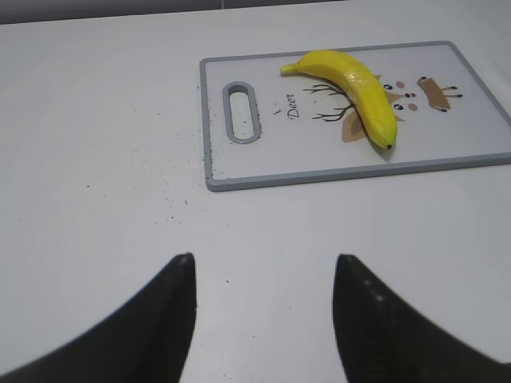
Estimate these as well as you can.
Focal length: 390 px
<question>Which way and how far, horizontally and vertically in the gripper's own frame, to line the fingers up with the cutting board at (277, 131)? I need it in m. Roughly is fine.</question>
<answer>0.02 metres right, 0.03 metres down</answer>
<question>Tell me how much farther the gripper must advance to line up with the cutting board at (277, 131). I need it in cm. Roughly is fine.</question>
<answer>34 centimetres</answer>
